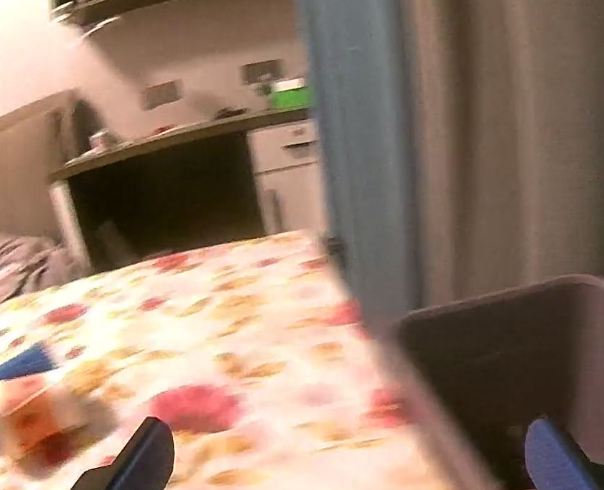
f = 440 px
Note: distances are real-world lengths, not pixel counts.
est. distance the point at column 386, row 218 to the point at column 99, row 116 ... 62 inches
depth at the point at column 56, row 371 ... 13 inches
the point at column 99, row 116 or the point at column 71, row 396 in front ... the point at column 71, row 396
